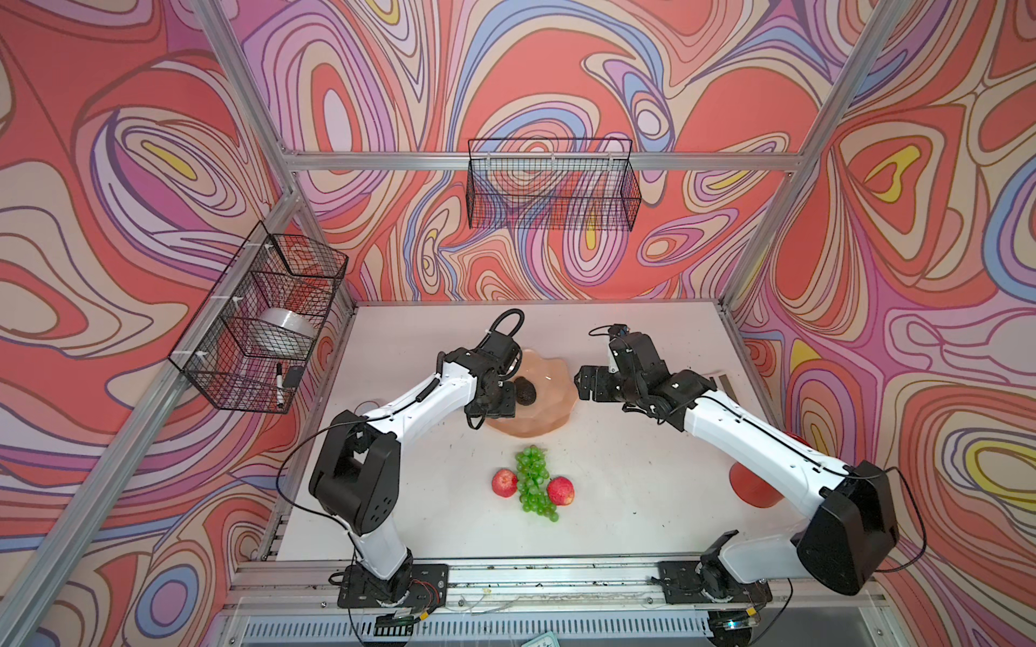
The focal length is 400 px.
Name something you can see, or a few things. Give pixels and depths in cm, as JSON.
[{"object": "green grape bunch", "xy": [532, 470], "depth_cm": 84.5}]
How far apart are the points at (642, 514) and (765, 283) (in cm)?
72.8
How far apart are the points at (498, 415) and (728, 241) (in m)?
0.835
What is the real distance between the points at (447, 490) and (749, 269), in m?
1.039
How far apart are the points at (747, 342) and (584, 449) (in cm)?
65.1
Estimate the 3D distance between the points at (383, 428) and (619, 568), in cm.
57.9
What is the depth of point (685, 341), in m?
1.151
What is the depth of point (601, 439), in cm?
94.9
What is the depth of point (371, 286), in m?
1.220
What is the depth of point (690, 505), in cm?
85.8
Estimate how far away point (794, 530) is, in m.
0.522
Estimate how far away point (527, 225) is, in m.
1.088
